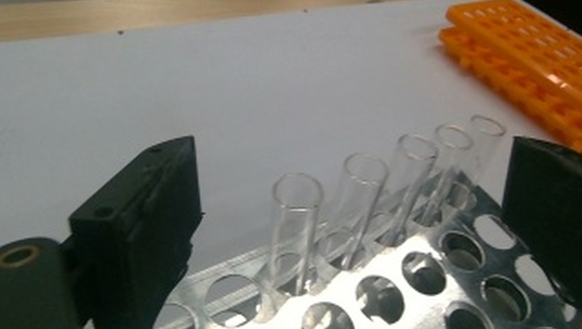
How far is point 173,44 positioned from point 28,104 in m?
0.128

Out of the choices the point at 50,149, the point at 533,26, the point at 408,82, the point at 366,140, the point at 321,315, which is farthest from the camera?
the point at 533,26

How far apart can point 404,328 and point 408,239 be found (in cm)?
3.8

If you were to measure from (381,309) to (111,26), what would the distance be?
0.380 metres

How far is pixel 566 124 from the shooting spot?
1.122 ft

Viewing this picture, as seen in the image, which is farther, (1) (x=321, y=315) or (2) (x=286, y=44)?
(2) (x=286, y=44)

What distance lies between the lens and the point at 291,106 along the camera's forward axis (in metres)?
0.327

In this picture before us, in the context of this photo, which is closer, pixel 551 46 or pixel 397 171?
pixel 397 171

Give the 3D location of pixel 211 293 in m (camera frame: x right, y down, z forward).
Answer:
(-0.027, 0.044, 0.136)

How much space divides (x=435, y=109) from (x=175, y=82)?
23.2 centimetres

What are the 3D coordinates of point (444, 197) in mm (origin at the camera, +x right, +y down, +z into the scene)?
(67, 14, 169)

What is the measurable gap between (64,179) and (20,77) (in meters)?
0.109

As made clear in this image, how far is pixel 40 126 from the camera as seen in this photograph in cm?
26.7

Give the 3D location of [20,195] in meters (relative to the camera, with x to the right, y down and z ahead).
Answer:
(-0.153, 0.017, 0.231)

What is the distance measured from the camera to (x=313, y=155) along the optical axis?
0.293m

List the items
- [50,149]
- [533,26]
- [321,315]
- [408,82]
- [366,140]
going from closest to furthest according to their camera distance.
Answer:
[321,315]
[50,149]
[366,140]
[408,82]
[533,26]

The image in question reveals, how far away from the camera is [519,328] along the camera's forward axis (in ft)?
0.470

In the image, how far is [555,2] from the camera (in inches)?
42.98

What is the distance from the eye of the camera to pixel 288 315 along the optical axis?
13.4 cm

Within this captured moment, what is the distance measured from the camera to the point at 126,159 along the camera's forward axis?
0.261 m

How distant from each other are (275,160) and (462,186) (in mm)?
140

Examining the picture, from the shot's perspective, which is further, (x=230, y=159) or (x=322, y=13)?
(x=322, y=13)

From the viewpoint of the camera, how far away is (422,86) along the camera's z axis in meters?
0.384
